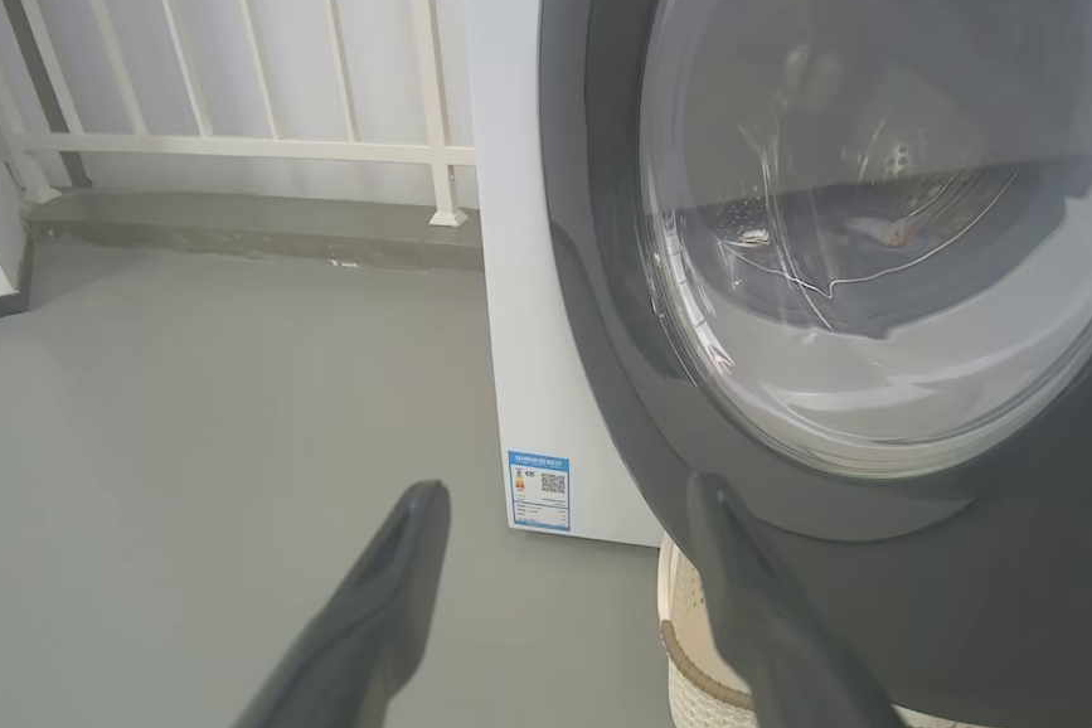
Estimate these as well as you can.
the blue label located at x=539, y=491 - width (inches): 3
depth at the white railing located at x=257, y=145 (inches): 50
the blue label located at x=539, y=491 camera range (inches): 26
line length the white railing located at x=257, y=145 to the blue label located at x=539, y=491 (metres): 1.09
